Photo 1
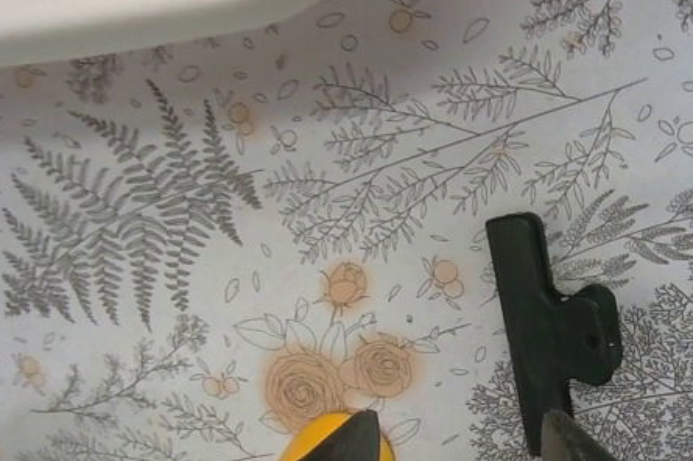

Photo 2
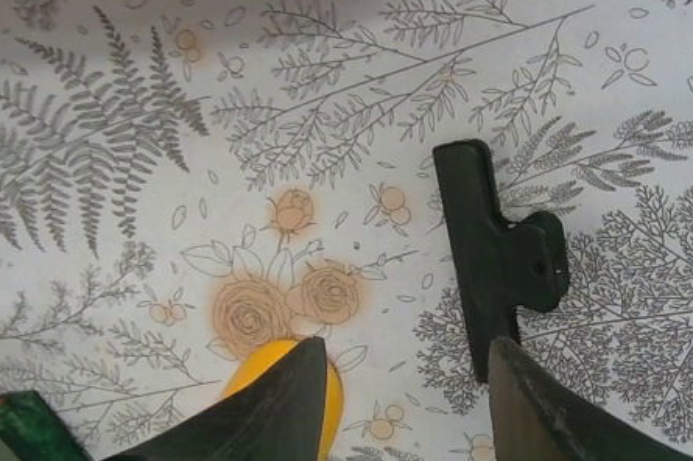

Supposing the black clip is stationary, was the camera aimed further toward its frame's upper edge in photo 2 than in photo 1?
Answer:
No
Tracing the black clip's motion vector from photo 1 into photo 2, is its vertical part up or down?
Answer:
Up
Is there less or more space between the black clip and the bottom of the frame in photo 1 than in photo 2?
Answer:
Less
